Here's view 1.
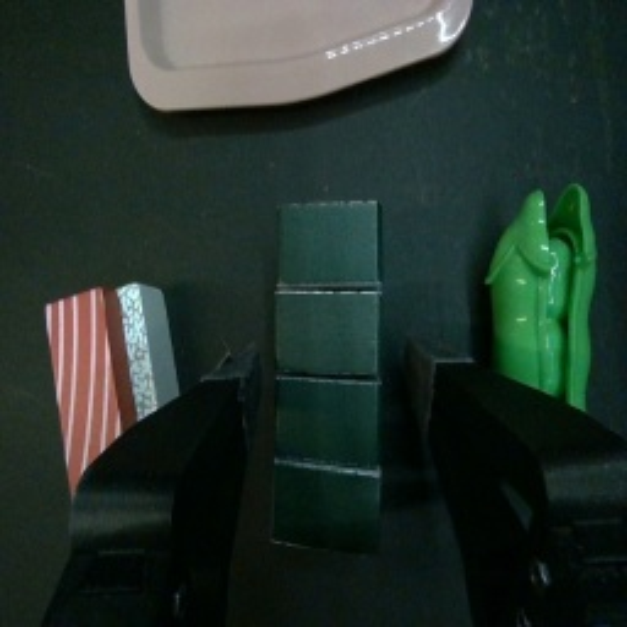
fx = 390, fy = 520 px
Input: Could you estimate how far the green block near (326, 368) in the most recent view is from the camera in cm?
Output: 12.3
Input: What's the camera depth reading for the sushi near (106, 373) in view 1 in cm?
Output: 13.0
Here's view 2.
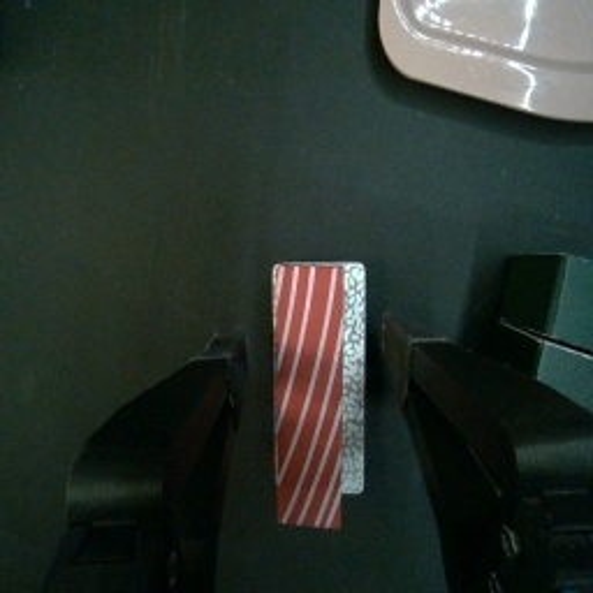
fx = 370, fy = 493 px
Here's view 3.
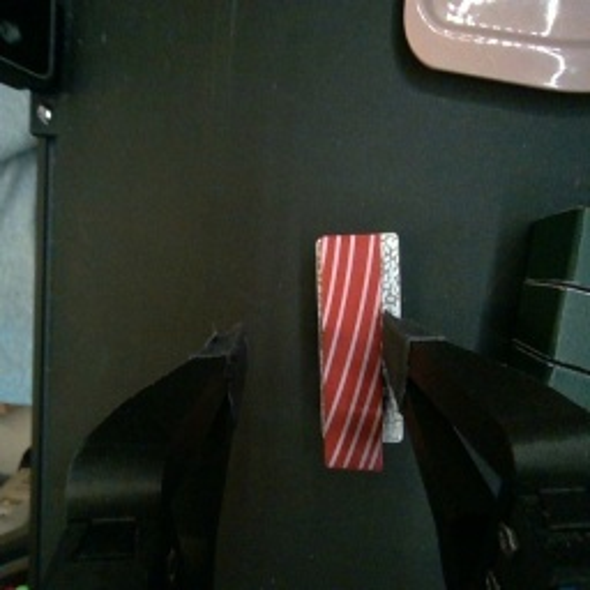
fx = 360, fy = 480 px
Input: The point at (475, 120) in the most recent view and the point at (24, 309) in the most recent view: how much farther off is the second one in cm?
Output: 3.3
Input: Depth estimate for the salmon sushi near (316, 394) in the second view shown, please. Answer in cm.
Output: 13.0
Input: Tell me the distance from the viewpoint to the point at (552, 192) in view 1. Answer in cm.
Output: 15.1
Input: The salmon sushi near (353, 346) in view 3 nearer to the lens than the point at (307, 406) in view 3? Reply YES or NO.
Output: YES
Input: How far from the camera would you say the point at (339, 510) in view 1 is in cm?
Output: 11.9
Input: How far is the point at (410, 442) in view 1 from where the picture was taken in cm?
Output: 14.9
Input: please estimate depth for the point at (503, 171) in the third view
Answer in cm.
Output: 16.1
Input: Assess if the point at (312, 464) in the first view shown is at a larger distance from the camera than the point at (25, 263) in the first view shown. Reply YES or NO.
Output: NO
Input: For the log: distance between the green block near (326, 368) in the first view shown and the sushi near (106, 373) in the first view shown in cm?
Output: 7.5
